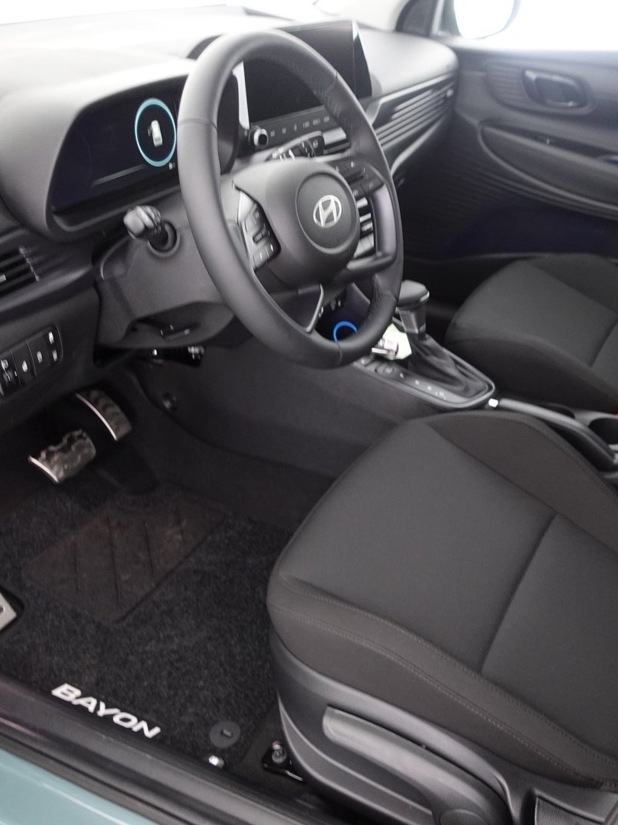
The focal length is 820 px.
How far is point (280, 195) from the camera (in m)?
0.864
